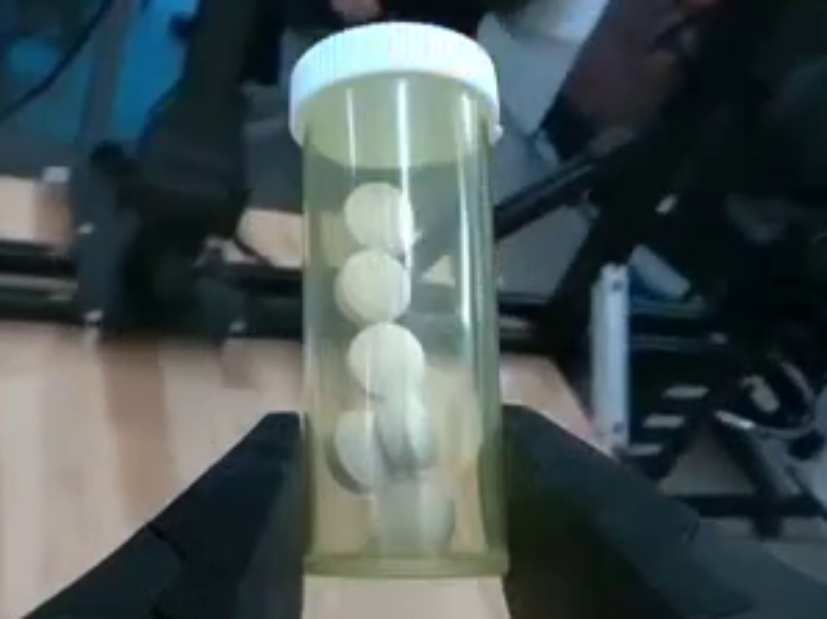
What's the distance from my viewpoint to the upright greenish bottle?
roughly 0.100 m
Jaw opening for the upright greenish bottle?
roughly 0.022 m
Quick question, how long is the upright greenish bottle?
roughly 0.062 m
